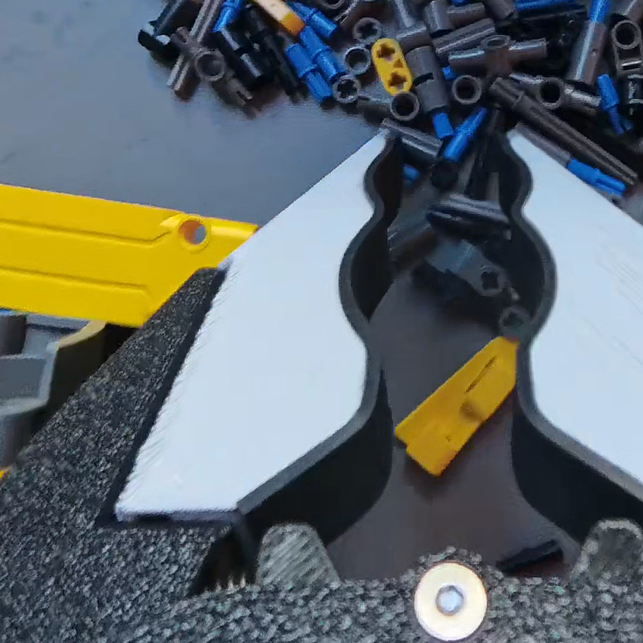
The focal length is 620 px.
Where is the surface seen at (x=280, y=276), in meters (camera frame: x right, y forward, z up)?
(-0.006, 0.096, 0.007)

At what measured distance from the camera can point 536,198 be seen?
0.10 metres

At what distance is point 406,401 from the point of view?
16.2cm

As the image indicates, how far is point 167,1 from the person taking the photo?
6.44 inches

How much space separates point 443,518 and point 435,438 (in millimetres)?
22

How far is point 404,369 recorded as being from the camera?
6.35 inches

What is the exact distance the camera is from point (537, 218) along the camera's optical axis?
9.9 cm

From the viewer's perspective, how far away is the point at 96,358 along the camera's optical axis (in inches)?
4.93

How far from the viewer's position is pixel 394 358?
0.530 feet

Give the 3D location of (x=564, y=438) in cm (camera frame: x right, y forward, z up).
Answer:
(2.7, 6.9, -1.3)

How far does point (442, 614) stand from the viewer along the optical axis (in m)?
0.06

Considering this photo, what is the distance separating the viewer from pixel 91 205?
139 mm

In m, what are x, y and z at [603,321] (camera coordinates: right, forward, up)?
(0.038, 0.080, 0.000)
